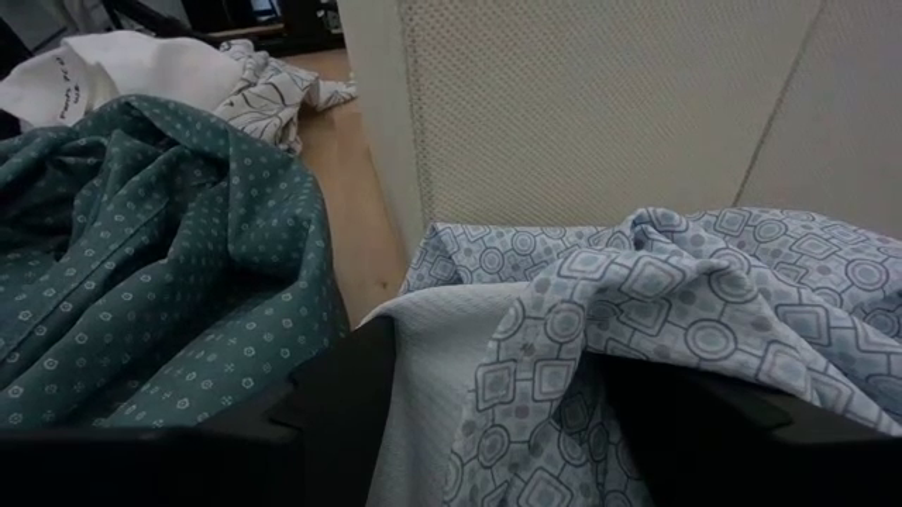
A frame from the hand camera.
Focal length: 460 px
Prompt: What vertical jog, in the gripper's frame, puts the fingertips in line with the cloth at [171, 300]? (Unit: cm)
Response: Down 2.6 centimetres

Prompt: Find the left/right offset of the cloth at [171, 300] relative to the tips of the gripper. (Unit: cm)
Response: Left 12.6 centimetres

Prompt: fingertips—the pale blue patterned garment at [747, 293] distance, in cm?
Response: Around 5.4 centimetres

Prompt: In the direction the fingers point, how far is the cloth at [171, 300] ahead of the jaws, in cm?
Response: Around 6.9 centimetres

